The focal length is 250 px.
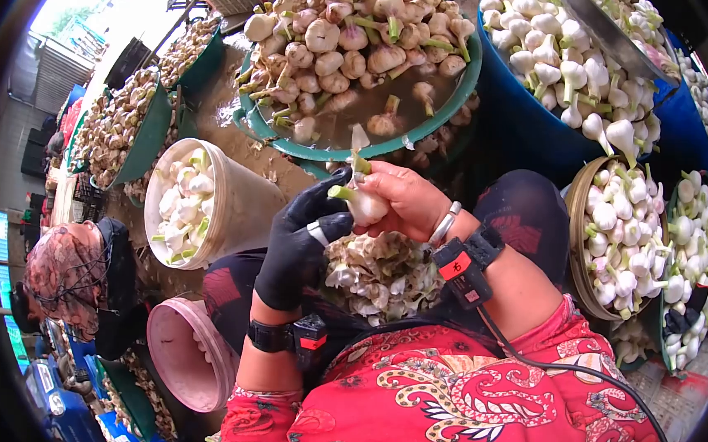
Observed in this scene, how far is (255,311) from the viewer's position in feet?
0.86

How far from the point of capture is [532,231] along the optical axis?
0.24m

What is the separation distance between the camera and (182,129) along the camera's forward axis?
80.0 cm

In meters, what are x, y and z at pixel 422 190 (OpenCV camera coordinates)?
(0.070, -0.031, 0.252)

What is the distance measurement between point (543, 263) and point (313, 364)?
0.30 m

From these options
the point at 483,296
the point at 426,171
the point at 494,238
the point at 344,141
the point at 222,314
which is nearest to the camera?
the point at 483,296

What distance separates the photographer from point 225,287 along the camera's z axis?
1.103 ft

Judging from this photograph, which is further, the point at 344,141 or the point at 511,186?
the point at 344,141

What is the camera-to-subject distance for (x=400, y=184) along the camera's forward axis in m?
0.26

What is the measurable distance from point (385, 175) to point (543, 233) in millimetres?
198

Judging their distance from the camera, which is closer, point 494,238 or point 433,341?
point 494,238

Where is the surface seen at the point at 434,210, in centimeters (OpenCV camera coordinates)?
(8.2, -1.0, 25.1)

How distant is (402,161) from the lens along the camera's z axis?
0.55 metres

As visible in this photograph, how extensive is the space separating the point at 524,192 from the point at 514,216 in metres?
0.03

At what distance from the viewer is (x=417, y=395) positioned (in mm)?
174

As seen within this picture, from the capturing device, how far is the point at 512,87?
37.8cm

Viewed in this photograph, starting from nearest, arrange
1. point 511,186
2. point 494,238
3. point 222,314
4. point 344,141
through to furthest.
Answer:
point 494,238 → point 511,186 → point 222,314 → point 344,141

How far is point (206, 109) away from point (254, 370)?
1184 mm

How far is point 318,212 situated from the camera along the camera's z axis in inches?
11.30

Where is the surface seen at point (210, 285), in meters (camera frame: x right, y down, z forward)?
(-0.222, 0.099, 0.338)

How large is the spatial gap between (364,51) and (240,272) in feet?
1.37

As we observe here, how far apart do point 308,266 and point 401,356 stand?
0.15 meters

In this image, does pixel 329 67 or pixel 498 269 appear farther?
pixel 329 67
